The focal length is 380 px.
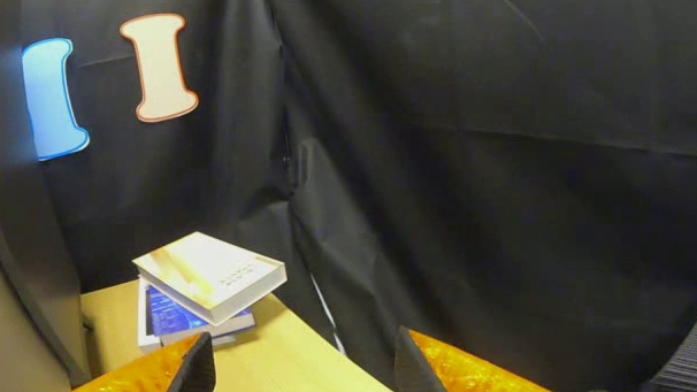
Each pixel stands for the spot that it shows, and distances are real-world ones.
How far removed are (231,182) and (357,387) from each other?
0.685m

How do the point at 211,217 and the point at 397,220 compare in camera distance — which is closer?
the point at 397,220

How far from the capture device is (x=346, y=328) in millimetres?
1003

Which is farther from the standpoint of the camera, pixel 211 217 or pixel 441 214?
pixel 211 217

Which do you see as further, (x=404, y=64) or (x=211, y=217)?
(x=211, y=217)

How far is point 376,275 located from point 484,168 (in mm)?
472

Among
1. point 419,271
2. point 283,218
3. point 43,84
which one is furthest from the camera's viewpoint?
point 283,218

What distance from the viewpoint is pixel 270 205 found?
100.4 cm

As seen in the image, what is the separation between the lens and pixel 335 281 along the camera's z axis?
978 mm

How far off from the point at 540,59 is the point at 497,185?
23.5 centimetres

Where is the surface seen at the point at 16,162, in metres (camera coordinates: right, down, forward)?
(-0.416, -0.045, 0.319)

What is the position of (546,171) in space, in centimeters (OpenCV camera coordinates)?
(30.1, -3.8, 49.4)

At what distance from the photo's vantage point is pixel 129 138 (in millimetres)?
724

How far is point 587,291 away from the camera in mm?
499

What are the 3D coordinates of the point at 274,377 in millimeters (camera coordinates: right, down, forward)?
(-104, 317, 488)

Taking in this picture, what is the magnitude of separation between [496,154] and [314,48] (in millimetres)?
493

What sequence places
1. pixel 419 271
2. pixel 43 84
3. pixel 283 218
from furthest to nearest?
pixel 283 218
pixel 419 271
pixel 43 84

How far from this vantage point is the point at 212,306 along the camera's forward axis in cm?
50.1

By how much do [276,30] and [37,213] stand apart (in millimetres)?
779

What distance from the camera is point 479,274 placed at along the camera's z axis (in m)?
0.652

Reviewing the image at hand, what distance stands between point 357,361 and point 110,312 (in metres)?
0.723

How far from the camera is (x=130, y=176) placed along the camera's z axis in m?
0.741

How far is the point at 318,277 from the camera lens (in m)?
1.009
